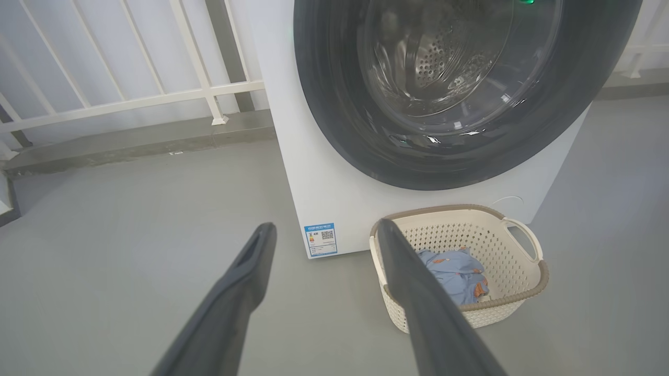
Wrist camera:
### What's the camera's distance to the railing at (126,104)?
I'd say 110.2 centimeters.

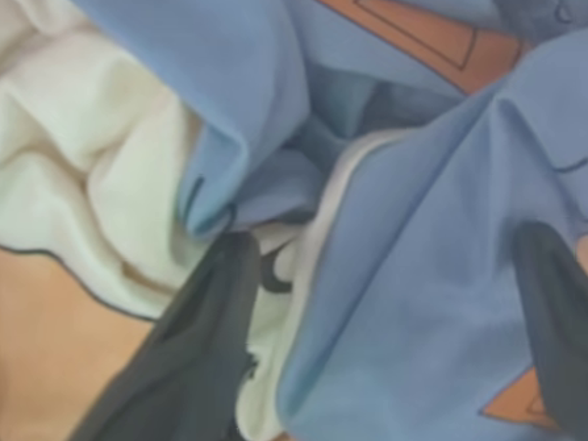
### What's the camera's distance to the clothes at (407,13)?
I'd say 9.6 centimeters.

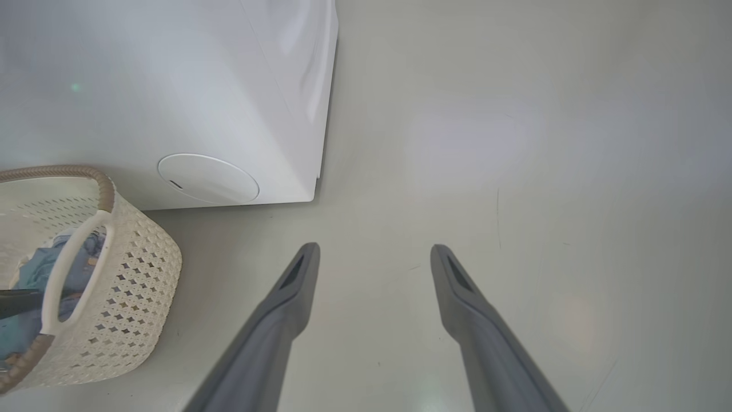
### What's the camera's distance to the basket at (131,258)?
I'd say 28.2 centimeters.

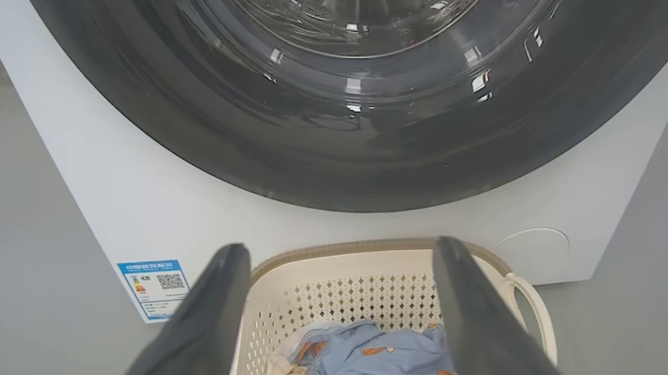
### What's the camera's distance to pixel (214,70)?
I'd say 35.8 centimeters.

